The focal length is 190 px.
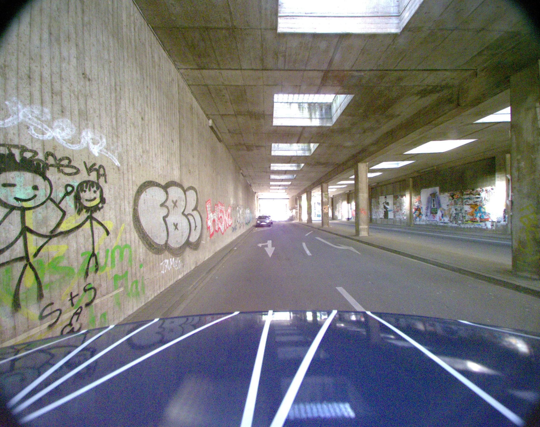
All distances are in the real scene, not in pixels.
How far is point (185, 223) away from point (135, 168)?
6.60 feet

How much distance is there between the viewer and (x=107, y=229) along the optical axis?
2.50 m

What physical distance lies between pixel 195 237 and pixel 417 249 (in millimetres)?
7978

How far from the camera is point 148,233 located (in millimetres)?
3350

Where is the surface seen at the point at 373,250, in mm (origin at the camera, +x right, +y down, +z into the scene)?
(4267, 1457, 7891)

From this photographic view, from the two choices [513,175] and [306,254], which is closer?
[513,175]

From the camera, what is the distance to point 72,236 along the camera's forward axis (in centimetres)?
202

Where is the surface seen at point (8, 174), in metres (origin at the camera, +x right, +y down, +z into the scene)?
(-2.18, -0.34, 1.57)

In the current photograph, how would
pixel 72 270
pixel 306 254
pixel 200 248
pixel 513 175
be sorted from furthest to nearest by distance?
pixel 306 254 → pixel 200 248 → pixel 513 175 → pixel 72 270

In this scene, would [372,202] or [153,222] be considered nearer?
[153,222]

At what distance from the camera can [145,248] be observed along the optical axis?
128 inches

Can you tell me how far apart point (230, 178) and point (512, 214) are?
1019 centimetres

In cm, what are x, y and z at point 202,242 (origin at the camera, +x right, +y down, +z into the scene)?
(-219, 85, 604)

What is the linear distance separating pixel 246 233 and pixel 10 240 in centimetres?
1393

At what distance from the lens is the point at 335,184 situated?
73.7 feet

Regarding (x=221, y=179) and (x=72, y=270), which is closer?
(x=72, y=270)

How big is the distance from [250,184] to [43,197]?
20.4 m

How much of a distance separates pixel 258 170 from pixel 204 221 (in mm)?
9177

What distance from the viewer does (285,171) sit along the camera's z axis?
14835mm

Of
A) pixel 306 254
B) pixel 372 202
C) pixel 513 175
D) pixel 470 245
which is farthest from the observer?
pixel 372 202

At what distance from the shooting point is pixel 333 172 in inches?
571

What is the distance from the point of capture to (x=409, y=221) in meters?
17.8

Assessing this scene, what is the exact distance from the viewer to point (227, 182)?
9833 millimetres
